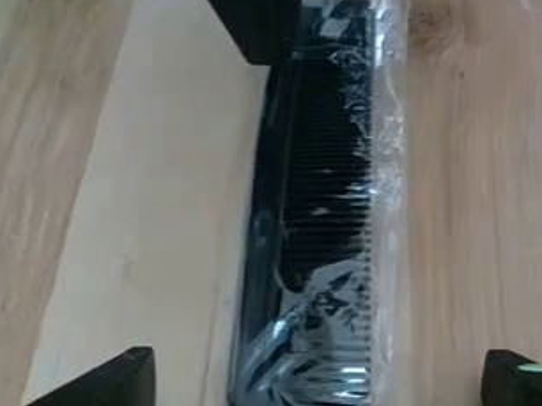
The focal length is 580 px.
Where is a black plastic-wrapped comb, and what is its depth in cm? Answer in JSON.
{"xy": [303, 343], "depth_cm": 12.5}
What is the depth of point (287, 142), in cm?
15.1
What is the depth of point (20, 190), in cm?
16.2
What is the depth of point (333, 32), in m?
0.167
